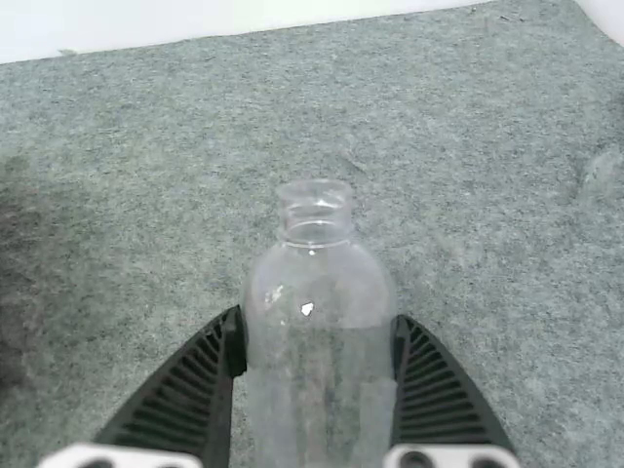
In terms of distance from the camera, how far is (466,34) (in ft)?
1.164

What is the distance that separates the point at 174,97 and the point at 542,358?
0.276m

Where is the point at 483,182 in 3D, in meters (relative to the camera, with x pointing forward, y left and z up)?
(0.264, -0.105, 0.031)

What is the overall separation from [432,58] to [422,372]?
294 millimetres

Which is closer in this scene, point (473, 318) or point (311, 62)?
point (473, 318)

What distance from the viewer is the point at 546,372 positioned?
0.199 metres

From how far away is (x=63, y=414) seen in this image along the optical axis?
191 millimetres

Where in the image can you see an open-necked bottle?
[314, 283]

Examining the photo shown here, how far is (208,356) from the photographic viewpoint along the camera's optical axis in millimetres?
110

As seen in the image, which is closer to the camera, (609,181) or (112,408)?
(112,408)

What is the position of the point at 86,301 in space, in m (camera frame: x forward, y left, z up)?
(0.220, 0.110, -0.033)

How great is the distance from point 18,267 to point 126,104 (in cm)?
13.4

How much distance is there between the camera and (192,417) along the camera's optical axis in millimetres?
90

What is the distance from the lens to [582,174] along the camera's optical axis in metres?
0.268

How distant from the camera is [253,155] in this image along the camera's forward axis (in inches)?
10.94

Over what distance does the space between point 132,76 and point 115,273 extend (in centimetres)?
17.1

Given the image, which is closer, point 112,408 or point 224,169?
point 112,408

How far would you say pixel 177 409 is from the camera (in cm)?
9.0
